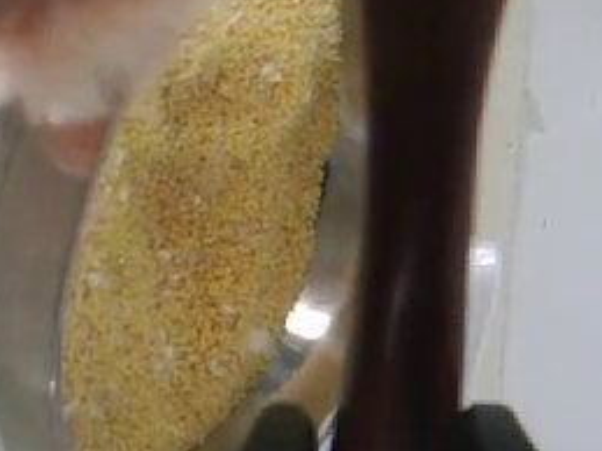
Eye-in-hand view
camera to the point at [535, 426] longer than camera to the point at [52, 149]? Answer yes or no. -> Yes.
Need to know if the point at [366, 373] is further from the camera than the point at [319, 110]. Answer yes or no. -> No.
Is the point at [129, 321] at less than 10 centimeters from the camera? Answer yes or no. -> No.
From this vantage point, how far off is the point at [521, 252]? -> About 59.7 centimeters.
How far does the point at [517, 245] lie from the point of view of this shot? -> About 59.7 centimeters.
